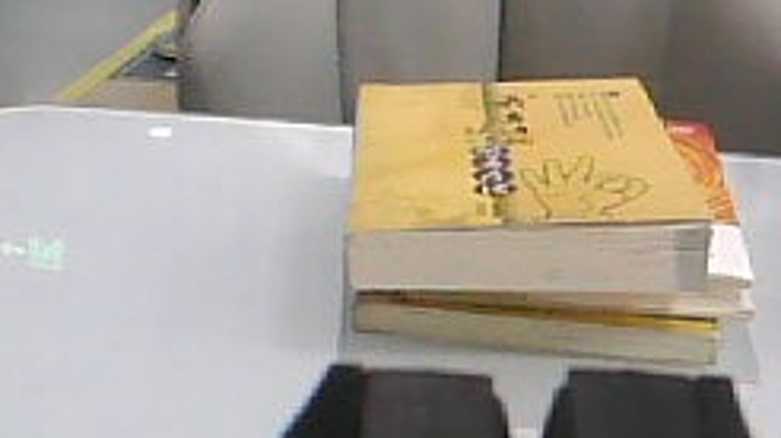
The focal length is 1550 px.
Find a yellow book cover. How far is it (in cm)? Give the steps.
Location: (538, 182)
Endpoints: (353, 184), (696, 184)
Apparent span = 696 − 353 = 343 px
Physical span ≈ 14.5 cm
Depth = focal length × physical span ÷ apparent span = 1550 × 14.5 ÷ 343 = 65.5 cm
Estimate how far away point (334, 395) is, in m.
0.111
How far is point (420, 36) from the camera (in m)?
1.176
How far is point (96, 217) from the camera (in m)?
0.767
